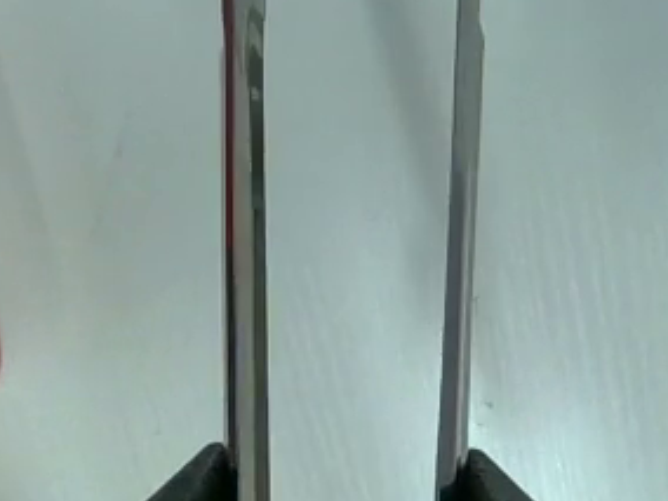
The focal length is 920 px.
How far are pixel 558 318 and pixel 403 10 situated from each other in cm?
9.0

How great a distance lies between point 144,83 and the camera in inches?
10.43

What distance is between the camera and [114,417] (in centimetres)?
28.4

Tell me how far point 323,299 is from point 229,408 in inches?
1.77

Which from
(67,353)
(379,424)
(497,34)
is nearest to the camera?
(497,34)

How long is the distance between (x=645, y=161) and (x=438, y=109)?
5.4 cm

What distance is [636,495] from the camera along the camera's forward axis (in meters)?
0.247

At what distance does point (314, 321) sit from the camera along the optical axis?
263mm

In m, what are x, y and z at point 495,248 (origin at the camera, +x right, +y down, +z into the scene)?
(0.043, 0.000, 0.247)

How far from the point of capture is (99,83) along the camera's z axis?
26.8 centimetres

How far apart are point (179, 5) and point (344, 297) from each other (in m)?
0.091

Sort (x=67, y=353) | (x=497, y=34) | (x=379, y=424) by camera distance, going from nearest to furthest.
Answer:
(x=497, y=34) < (x=379, y=424) < (x=67, y=353)

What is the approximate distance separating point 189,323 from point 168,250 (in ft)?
0.073

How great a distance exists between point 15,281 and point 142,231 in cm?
4.6

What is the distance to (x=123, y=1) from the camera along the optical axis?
26.3 centimetres

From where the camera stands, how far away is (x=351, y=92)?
25.1cm

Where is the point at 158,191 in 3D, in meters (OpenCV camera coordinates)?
(-0.050, -0.016, 0.269)

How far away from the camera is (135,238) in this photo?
27.3 cm

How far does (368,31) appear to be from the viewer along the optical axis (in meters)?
0.247

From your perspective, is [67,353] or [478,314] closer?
[478,314]

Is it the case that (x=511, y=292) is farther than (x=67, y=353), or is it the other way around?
(x=67, y=353)

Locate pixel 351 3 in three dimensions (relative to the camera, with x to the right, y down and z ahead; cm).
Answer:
(0.5, -6.3, 24.7)

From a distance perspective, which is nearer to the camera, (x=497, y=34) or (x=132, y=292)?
(x=497, y=34)
